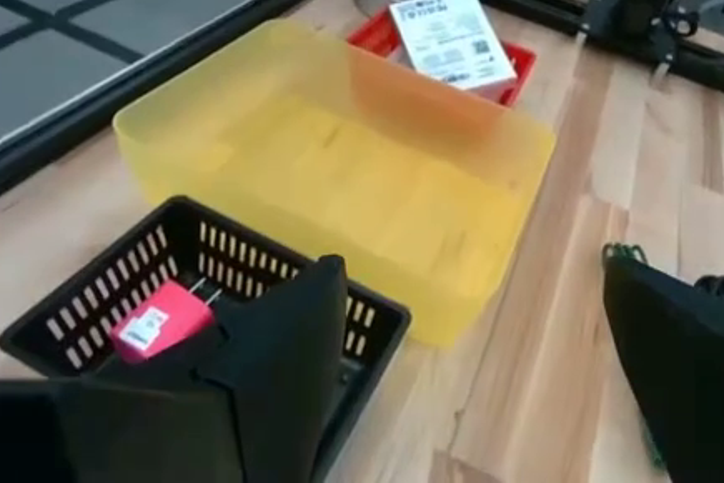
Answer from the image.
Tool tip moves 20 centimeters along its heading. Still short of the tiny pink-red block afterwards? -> No
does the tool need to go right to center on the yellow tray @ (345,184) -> No
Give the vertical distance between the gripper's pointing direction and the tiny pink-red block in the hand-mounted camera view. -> 10.3 centimeters down
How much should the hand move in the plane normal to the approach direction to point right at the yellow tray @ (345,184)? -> 7.8 centimeters left; 8.5 centimeters down
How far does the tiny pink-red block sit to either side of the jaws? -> 14.8 centimeters left
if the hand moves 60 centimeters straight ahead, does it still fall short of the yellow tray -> No
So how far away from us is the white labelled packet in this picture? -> 49.7 centimeters
